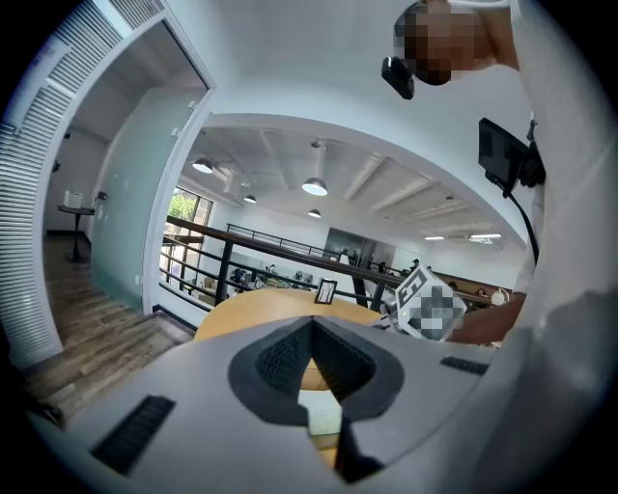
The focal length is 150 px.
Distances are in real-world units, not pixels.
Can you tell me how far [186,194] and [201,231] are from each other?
14.076 feet

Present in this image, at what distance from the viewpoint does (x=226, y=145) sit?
113.73 inches

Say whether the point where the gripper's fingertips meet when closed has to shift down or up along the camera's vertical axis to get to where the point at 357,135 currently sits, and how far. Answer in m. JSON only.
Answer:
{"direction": "up", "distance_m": 0.861}

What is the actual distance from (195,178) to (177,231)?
1.712 meters

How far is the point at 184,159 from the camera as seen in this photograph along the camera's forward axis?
804 mm

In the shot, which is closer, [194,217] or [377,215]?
[194,217]

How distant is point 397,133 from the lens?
0.843m

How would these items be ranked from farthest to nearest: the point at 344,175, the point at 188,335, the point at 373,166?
the point at 344,175, the point at 373,166, the point at 188,335

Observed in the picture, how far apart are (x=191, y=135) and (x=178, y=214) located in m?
4.127

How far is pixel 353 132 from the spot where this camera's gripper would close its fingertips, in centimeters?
119.7

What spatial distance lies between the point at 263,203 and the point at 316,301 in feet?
17.560

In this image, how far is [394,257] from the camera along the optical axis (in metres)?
5.197

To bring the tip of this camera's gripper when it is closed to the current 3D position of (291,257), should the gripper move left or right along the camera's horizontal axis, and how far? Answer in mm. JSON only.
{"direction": "left", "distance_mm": 128}

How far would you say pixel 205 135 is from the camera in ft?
7.691

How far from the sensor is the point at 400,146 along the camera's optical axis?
837mm

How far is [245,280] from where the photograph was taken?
222.12 inches

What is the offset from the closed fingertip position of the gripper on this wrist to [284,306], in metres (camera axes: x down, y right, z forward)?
(0.199, -0.111, 0.471)

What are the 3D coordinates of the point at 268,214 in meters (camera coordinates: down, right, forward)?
(-1.212, -1.528, 5.386)

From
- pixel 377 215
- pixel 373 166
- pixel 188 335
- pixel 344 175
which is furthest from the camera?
pixel 377 215

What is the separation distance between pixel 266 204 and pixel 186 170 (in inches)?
117.99

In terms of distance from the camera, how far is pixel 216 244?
474.7 centimetres

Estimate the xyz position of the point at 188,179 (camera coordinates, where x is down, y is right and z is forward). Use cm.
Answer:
(-164.0, -295.8, 280.8)

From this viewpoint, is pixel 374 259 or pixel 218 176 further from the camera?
pixel 374 259

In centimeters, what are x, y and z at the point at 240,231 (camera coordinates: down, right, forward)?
(-59.7, -265.1, 536.7)

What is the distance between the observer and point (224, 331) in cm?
32.2

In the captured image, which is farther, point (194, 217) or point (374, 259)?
point (374, 259)

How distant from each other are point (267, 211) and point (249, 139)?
9.528ft
